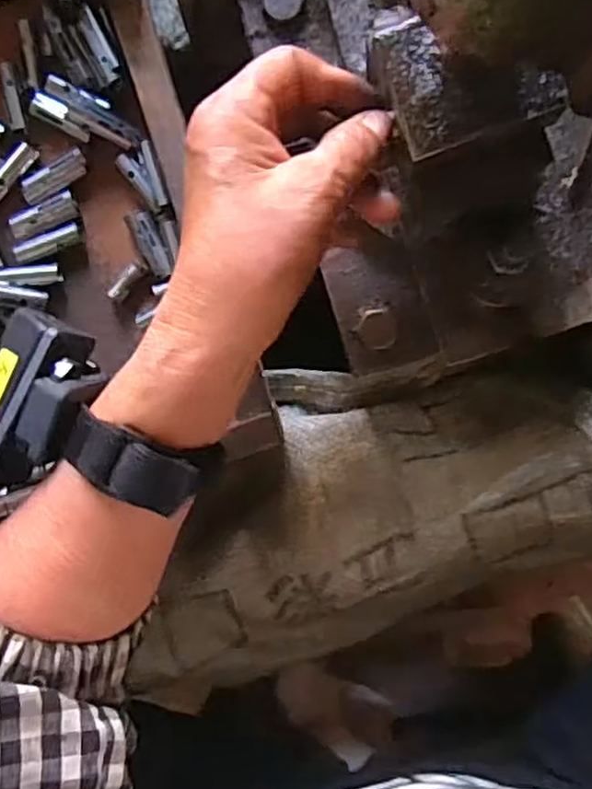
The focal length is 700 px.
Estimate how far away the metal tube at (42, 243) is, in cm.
38.4
